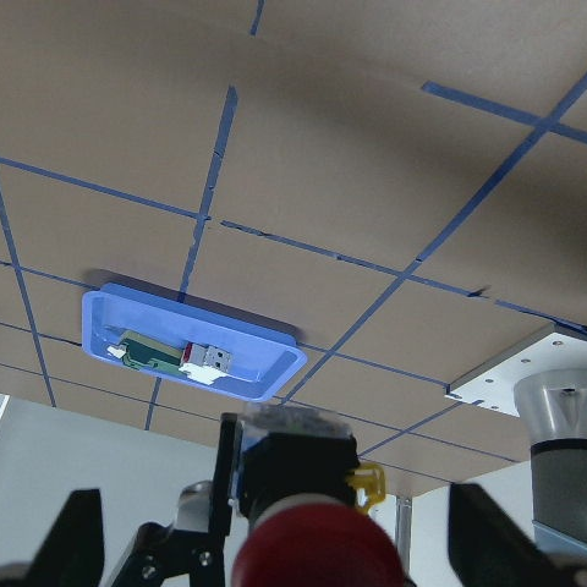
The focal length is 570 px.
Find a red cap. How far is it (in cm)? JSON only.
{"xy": [323, 544], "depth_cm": 13.9}
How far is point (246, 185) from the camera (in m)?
0.565
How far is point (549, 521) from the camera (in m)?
0.683
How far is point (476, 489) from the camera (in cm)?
13.8
